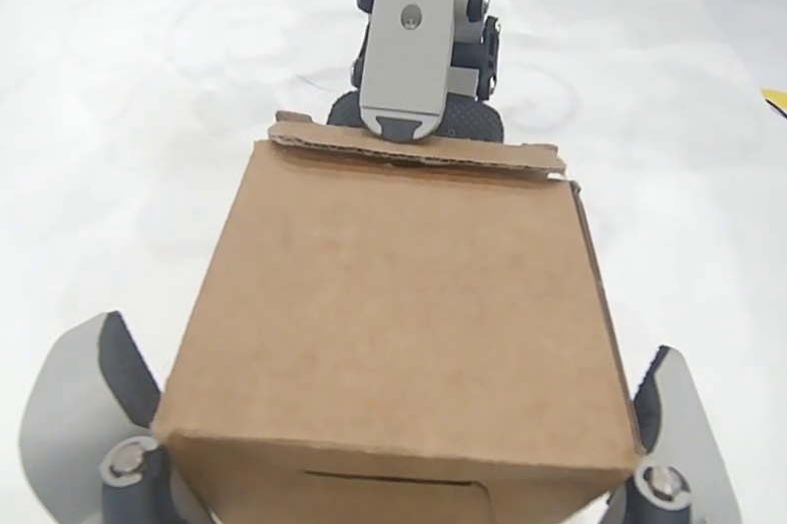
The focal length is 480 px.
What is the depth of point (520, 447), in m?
0.08
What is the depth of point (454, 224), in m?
0.11
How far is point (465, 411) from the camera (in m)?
0.08
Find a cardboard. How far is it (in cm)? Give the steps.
Position in the image: (398, 368)
Edges: (190, 317), (622, 371)
Apparent span = sqrt((622 - 190)^2 + (371 - 317)^2) = 435 px
Actual span ≈ 8.4 cm
Distance from the camera = focal length * actual span / apparent span = 480 * 8.4 / 435 = 9.3 cm
